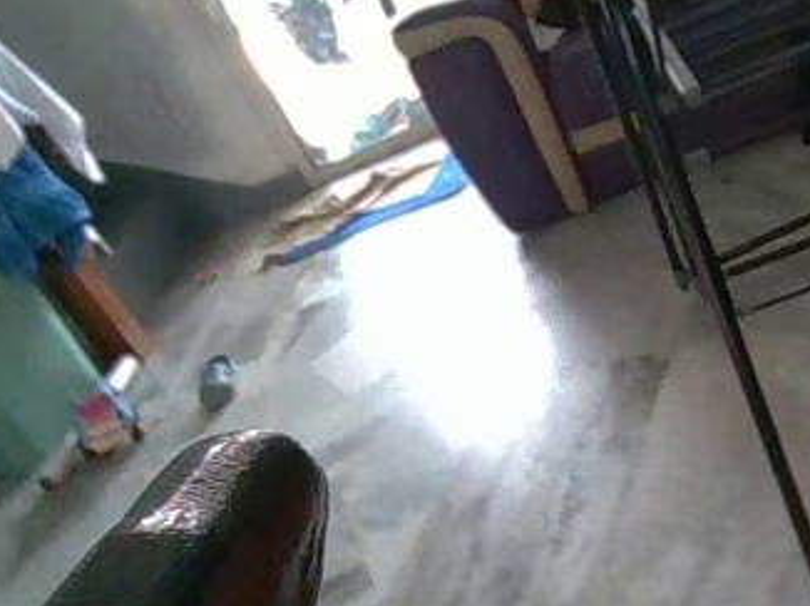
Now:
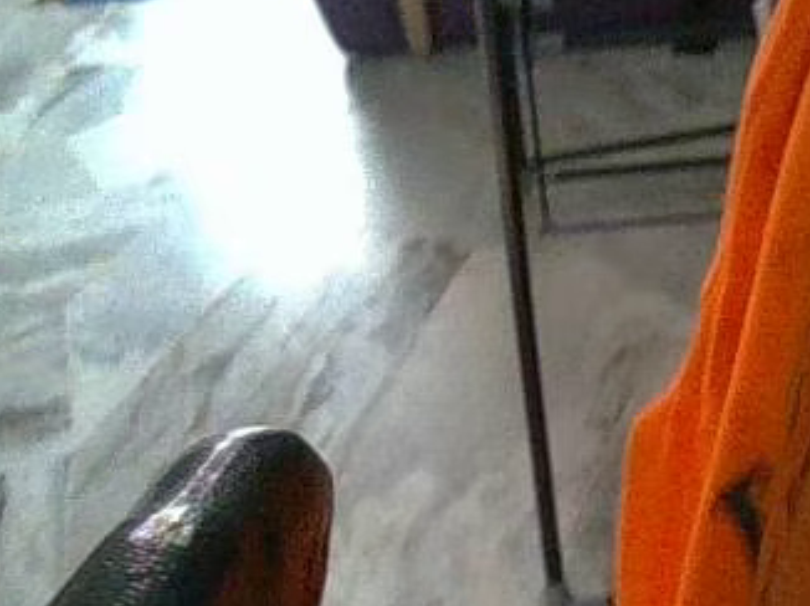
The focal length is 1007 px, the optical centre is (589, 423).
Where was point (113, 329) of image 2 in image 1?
[384, 499]
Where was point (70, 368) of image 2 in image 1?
[360, 539]
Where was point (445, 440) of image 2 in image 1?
[693, 515]
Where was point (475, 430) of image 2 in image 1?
[718, 500]
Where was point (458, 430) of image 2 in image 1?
[702, 504]
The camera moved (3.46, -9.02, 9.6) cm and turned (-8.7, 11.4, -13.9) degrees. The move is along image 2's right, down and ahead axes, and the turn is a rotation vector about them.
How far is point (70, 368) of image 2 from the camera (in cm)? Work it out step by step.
In image 1: (360, 539)
Lens distortion: small
Corrected for the turn = (360, 539) rotated by (8.7, -11.4, 13.9) degrees = (134, 301)
Disparity in y = 301 - 368 = -67 px
Pixels from centre = 301 - 423 = -122 px
Depth = (focal length × move down - pixels from centre × move ahead) / disparity = (1007 × (-9.02) - (-122) × 9.6) / (-67) = (-9083.14 - (-1171.2)) / (-67) = -7911.94 / (-67) = 118.1 cm
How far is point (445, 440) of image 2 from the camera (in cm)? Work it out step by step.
In image 1: (693, 515)
Lens distortion: small
Corrected for the turn = (693, 515) rotated by (8.7, -11.4, 13.9) degrees = (487, 361)
Disparity in y = 361 - 440 = -79 px
Pixels from centre = 361 - 423 = -62 px
Depth = (focal length × move down - pixels from centre × move ahead) / disparity = (1007 × (-9.02) - (-62) × 9.6) / (-79) = (-9083.14 - (-595.2)) / (-79) = -8487.94 / (-79) = 107.4 cm
